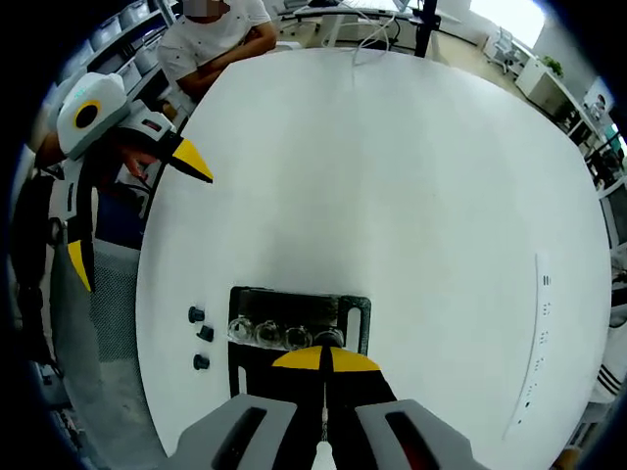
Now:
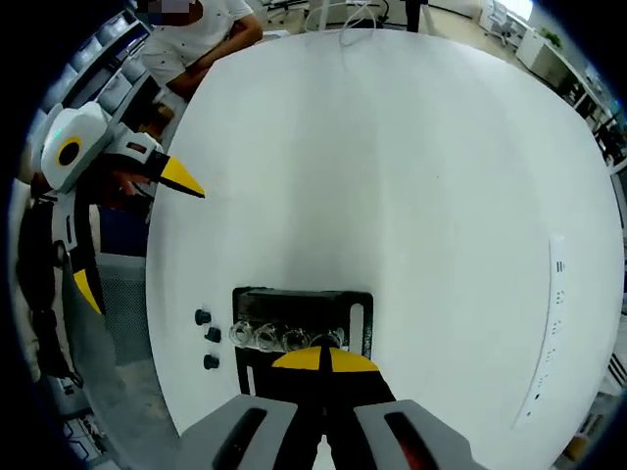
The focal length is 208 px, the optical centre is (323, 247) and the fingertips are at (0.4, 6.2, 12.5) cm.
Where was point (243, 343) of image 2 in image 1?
[241, 340]
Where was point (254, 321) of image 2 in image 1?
[254, 318]
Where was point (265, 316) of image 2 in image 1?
[267, 313]
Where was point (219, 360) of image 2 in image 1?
[209, 361]
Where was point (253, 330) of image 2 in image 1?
[253, 327]
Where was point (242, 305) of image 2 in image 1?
[243, 300]
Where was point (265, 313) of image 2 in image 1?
[266, 311]
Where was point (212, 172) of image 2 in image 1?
[218, 167]
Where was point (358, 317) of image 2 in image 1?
[355, 321]
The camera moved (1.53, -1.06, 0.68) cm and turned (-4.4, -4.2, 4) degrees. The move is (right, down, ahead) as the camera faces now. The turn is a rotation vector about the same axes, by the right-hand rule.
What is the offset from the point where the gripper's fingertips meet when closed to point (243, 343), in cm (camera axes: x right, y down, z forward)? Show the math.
Same point in image 1: (241, 340)
Lens distortion: too large to triangulate
Depth ≈ 13.7 cm
Right of the camera ≈ -6.1 cm
Down from the camera ≈ 7.2 cm
Offset = (right, down, depth) − fingertips = (-6.1, 7.2, 13.7) − (0.4, 6.2, 12.5) = (-6.5, 1.0, 1.2) cm
Is that point where the fingertips would close? no
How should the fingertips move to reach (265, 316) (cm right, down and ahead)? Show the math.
Same point in image 1: (267, 313)
Lens distortion: small
With the camera's turn undone = (267, 313) rotated by (4.4, 4.2, -4) degrees = (288, 298)
Shift in x = 288 − 265 = 23 px
Pixels from centre = 288 − 323 = -35 px
Depth = (focal length × move right − pixels from centre × move ahead) ÷ shift = (208 × 1.53 − (-35) × 0.68) ÷ 23 = (318.24 − (-23.8)) ÷ 23 = 342.04 ÷ 23 = 14.9 cm
Right of the camera ≈ -4.4 cm
Down from the camera ≈ 5.3 cm
Offset = (right, down, depth) − fingertips = (-4.4, 5.3, 14.9) − (0.4, 6.2, 12.5) = (-4.8, -0.9, 2.4) cm
Is that point where the fingertips would close? no
